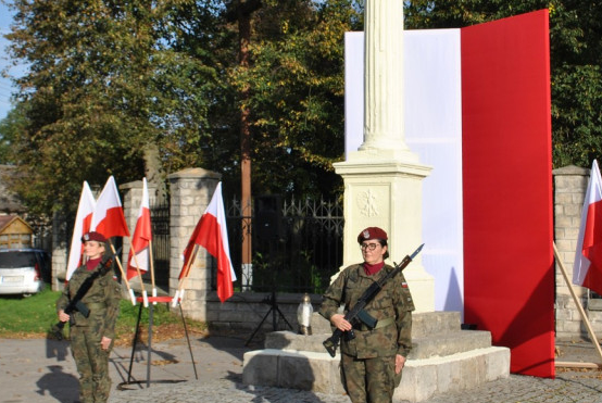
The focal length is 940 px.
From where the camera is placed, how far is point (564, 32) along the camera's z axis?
61.9ft

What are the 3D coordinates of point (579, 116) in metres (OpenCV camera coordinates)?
(5.68, -1.73, 18.98)

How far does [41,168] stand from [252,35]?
7.46 meters

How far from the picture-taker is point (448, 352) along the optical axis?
10146 mm

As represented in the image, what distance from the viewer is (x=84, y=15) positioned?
2334 cm

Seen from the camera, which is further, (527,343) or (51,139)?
(51,139)

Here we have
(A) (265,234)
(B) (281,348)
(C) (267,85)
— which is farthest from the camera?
(C) (267,85)

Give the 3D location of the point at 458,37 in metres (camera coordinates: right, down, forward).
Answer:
(2.10, -2.19, 12.42)

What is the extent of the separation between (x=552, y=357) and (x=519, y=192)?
203cm

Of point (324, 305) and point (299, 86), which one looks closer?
point (324, 305)

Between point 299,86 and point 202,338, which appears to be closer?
point 202,338

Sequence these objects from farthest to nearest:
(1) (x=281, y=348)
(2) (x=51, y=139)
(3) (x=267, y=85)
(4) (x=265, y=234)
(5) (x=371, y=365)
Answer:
(2) (x=51, y=139), (3) (x=267, y=85), (4) (x=265, y=234), (1) (x=281, y=348), (5) (x=371, y=365)

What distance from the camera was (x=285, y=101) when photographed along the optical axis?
2085cm

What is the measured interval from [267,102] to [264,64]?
3.02 ft

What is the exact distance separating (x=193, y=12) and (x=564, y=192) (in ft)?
41.8

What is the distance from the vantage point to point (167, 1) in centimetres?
2327

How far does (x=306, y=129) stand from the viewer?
68.3 ft

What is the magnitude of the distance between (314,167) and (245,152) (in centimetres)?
183

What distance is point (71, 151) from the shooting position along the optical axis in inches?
956

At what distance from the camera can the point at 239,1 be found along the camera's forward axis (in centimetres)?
2504

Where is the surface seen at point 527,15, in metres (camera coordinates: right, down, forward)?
(2.86, -2.35, 11.73)

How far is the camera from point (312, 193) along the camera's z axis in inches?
949

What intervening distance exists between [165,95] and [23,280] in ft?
24.5
